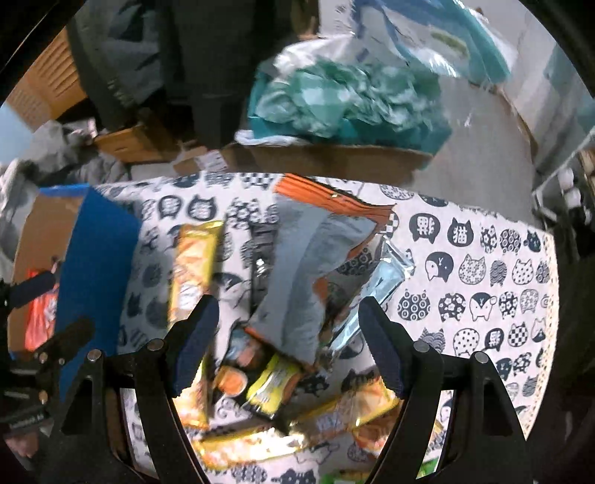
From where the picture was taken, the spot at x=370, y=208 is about 135 mm away.
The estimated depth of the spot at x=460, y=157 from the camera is 672 mm.
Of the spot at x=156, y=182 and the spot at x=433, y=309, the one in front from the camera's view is the spot at x=433, y=309.
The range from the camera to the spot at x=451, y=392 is 170 mm.
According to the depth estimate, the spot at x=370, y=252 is 230 mm from the camera.
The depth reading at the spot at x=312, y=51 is 310 mm.
